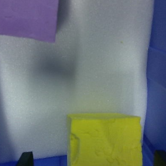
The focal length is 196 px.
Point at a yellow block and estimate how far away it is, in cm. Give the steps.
Pixel: (105, 150)
Edge pixels: (68, 150), (141, 150)
Size in pixels = 141 - 68 = 73 px
Real size ≈ 6.0 cm
Depth = focal length × real size / size in pixels = 196 × 6.0 / 73 = 16.1 cm
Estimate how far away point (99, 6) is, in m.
0.184
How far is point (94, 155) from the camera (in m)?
0.159
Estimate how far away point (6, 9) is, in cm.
12.2
